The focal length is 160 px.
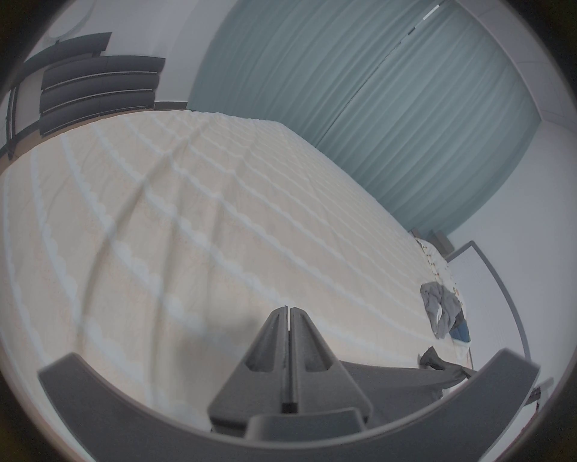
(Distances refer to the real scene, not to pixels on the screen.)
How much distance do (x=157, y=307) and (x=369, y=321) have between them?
319 mm

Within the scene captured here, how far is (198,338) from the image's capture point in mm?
115

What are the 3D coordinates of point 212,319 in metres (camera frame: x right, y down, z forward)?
(-0.075, 0.087, 0.133)

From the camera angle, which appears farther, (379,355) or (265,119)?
(265,119)

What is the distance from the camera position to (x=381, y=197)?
1370mm

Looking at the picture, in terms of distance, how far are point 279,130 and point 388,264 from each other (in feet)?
2.823

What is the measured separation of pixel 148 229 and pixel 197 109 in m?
2.236

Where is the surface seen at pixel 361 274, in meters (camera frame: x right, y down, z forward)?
(0.162, 0.096, 0.322)

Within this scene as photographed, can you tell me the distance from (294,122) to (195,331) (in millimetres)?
1566

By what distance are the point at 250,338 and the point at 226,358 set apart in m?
0.032

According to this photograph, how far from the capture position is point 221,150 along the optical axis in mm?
332

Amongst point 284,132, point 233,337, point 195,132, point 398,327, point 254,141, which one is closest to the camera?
point 233,337

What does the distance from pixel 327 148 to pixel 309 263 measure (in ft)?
4.403

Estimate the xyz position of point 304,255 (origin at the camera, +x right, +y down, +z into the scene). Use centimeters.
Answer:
(2.7, 4.2, 26.2)

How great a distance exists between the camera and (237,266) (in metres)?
0.185

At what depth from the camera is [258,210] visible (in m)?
0.268

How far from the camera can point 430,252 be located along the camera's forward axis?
1005 mm

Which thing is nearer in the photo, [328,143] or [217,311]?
[217,311]

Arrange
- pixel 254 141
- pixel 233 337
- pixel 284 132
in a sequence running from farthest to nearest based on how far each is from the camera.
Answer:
pixel 284 132 > pixel 254 141 > pixel 233 337

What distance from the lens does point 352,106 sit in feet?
3.416

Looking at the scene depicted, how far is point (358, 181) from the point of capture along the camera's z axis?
1363 millimetres

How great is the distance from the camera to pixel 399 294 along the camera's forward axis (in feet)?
1.222

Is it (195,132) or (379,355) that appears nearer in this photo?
(379,355)
